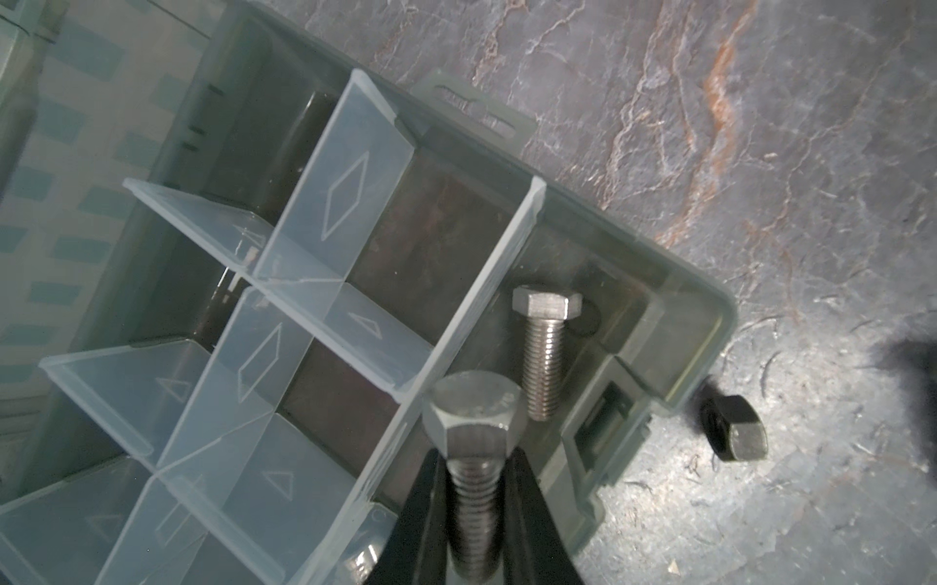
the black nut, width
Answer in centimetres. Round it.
roughly 2 cm
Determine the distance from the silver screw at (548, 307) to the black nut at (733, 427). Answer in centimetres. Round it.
roughly 8 cm
